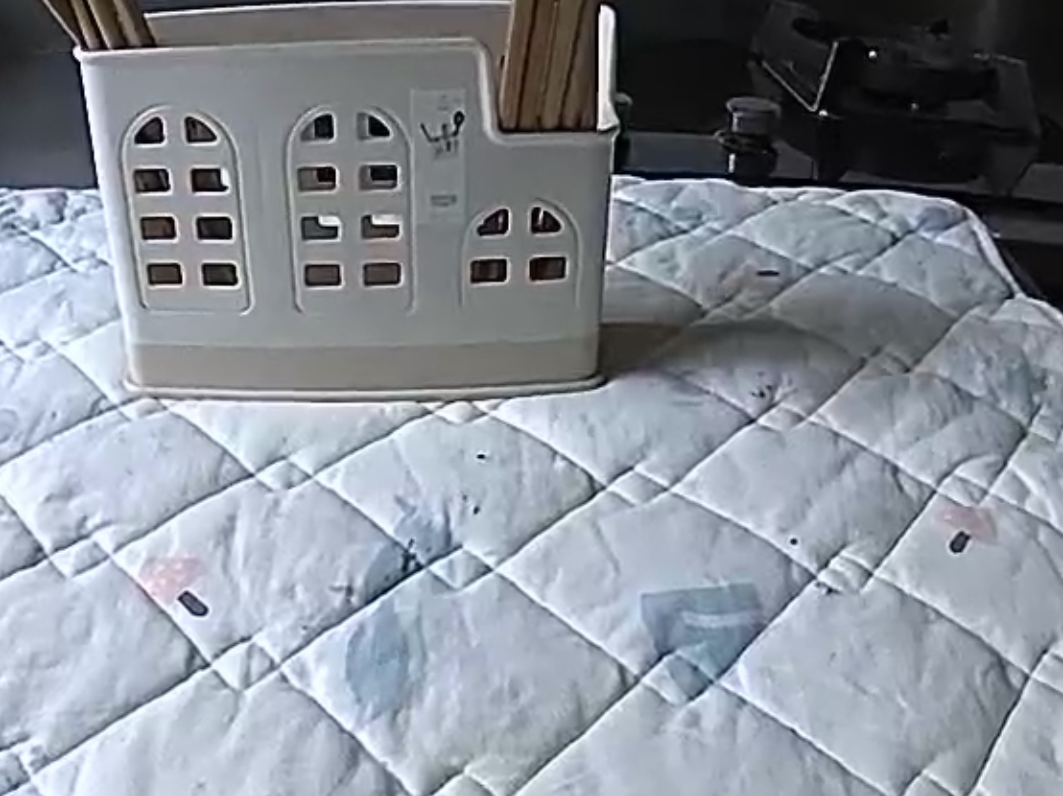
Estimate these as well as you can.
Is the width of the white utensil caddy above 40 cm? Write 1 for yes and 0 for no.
0
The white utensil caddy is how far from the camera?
Looks like 43.1 cm.
